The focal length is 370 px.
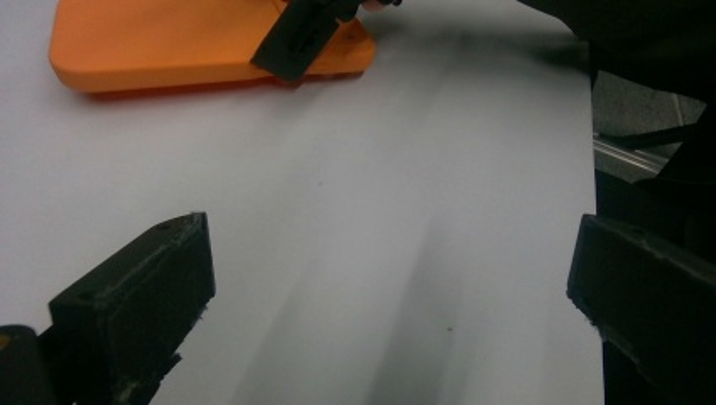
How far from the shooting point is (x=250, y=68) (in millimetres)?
183

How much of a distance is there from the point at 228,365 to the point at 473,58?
9.29 inches

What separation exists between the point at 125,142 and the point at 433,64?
181mm

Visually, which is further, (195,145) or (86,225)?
(195,145)

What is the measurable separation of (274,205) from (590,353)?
0.463 ft

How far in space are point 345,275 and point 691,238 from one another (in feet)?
0.982

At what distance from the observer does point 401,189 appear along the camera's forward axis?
0.572 feet

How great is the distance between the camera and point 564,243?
17.3 cm

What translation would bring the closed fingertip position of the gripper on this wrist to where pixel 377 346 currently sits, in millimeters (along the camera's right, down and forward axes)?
(-3, 44, 17)

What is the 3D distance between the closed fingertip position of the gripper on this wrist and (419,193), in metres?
0.065

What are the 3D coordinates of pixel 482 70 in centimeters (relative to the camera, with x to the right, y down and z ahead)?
(8.3, -8.9, 24.4)

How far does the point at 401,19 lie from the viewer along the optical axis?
0.864ft

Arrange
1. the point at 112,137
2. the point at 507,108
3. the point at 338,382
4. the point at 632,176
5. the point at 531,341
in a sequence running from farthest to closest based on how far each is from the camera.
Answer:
1. the point at 632,176
2. the point at 507,108
3. the point at 112,137
4. the point at 531,341
5. the point at 338,382

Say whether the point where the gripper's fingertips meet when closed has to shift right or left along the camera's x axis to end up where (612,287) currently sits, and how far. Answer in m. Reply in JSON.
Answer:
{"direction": "right", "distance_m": 0.043}

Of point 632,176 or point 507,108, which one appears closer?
point 507,108

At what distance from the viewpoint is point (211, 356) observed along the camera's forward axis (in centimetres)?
12.0

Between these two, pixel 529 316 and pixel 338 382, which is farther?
pixel 529 316

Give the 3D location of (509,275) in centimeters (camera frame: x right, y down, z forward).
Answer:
(6.5, 3.2, 15.7)

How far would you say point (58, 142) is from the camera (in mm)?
156

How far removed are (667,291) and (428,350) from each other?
8.4cm

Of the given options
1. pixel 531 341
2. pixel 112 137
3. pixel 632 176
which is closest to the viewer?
pixel 531 341

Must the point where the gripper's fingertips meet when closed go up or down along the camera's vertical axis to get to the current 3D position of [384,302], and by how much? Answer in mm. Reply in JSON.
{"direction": "down", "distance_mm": 31}

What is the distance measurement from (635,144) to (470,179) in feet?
4.637

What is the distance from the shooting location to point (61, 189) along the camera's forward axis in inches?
5.68

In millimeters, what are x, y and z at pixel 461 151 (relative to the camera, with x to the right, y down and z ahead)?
(56, -28, 197)

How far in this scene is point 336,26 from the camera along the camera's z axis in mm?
167

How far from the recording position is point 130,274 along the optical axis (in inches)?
2.37
